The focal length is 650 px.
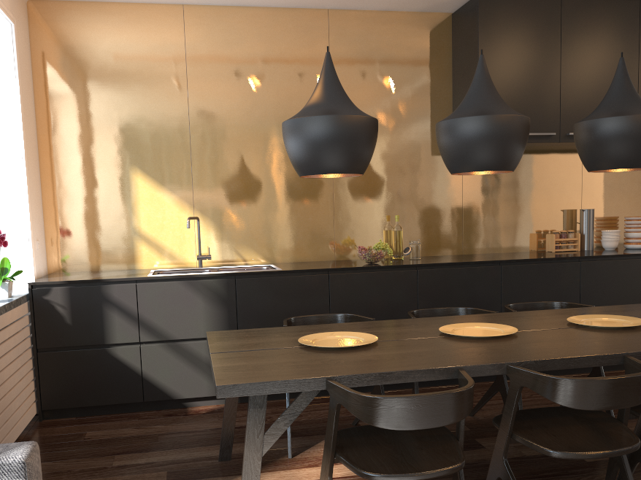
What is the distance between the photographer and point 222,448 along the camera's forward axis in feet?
10.6

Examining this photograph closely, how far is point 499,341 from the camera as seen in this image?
2779 mm

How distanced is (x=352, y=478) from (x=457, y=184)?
2.93m

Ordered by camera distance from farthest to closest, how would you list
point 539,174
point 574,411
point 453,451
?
1. point 539,174
2. point 574,411
3. point 453,451

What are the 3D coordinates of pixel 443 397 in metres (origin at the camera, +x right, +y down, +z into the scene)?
(0.39, 0.50, 2.03)

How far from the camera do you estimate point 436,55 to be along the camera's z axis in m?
5.20

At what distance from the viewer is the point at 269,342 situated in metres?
2.90

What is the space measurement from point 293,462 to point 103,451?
1077mm

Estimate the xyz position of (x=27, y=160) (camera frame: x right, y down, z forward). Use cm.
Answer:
(-192, -52, 427)

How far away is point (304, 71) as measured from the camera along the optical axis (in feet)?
16.4

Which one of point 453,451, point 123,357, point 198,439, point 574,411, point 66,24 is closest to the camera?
point 453,451

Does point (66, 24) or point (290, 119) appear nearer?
point (290, 119)

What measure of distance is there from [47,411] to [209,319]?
1.18 m

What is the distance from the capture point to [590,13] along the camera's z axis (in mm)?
4930

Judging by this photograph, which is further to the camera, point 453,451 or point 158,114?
point 158,114

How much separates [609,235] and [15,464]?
4.89m

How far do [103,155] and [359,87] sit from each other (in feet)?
6.52

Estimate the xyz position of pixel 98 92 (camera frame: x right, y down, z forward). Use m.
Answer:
(-1.58, -1.05, 4.69)

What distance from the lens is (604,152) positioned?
2968 mm

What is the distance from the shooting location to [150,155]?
4771 millimetres

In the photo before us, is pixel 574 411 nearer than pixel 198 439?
Yes

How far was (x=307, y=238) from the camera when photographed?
16.5ft

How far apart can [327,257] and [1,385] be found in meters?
2.53
